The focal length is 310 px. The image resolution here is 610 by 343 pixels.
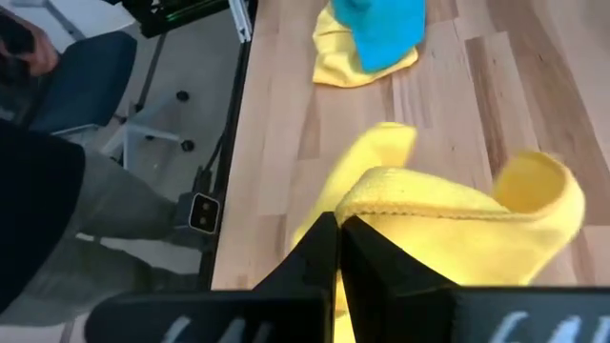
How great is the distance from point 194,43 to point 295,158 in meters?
2.075

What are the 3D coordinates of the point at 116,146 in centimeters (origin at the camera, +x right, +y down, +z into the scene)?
(-112.2, -15.6, 177.4)

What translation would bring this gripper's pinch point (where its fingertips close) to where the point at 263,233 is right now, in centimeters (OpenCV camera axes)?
(-6.6, 5.4, 26.0)

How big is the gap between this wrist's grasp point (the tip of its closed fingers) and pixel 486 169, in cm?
25.5

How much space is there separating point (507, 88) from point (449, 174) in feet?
0.381

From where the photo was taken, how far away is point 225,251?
14.93 inches

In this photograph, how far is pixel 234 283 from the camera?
0.357m

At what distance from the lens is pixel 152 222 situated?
0.857 m

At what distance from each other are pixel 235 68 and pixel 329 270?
52.1cm

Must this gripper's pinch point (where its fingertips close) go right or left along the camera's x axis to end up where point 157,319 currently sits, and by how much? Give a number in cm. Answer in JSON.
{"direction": "left", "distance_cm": 2.8}

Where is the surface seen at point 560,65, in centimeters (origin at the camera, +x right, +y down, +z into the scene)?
(25.9, -11.2, 31.5)

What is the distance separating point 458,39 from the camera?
0.373 meters

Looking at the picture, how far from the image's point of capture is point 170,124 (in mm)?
1844

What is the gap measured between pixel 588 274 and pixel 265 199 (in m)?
0.316

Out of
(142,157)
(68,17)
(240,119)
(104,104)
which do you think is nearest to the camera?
(240,119)

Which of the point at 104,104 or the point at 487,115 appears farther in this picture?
the point at 104,104

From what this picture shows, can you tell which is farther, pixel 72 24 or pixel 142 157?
pixel 142 157

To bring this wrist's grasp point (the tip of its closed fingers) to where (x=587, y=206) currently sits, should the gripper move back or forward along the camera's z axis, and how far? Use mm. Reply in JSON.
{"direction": "forward", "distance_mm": 151}

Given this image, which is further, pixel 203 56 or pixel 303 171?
pixel 203 56

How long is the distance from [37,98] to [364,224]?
1.939 meters

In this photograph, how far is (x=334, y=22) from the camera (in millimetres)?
438

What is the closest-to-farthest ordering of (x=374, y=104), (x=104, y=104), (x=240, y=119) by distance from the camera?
(x=374, y=104), (x=240, y=119), (x=104, y=104)

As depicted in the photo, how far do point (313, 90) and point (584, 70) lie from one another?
0.975 feet

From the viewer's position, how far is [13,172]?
0.518 m

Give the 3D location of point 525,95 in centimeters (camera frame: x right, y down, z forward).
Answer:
(22.3, -8.0, 31.7)

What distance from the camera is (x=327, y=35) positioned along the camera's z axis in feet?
1.428

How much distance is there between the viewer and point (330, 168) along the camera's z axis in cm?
37.0
